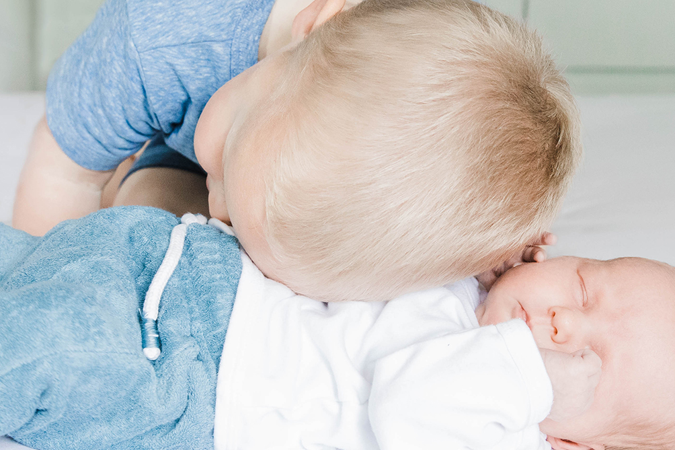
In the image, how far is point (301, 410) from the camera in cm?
68

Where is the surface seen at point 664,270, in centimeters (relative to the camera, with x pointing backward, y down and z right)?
(-78, 4, 26)

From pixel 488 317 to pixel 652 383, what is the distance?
0.14 meters

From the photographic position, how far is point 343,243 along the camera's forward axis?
0.68 m

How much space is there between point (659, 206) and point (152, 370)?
30.0 inches

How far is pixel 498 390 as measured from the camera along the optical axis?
2.14ft

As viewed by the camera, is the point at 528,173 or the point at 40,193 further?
the point at 40,193

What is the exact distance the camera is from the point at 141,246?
30.5 inches

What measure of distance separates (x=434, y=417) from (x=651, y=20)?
1991 millimetres

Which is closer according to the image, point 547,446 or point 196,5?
point 547,446

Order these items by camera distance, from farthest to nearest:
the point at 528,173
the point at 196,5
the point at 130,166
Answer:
the point at 130,166 > the point at 196,5 > the point at 528,173

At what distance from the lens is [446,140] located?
651 millimetres

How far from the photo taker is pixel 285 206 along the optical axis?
681 millimetres

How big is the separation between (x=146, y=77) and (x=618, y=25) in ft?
5.60

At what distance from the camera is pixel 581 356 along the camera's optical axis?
0.73 meters

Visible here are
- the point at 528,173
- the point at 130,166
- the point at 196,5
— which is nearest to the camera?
the point at 528,173

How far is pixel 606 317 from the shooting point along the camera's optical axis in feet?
2.46

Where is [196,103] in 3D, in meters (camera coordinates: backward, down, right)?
(-0.97, -0.12, -0.14)

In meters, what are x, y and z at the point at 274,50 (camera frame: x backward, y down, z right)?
(-0.92, -0.16, -0.06)

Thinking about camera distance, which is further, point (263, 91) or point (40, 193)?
point (40, 193)

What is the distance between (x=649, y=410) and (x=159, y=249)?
39 cm

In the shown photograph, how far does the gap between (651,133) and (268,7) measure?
0.86 m

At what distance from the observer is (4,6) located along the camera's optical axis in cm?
229
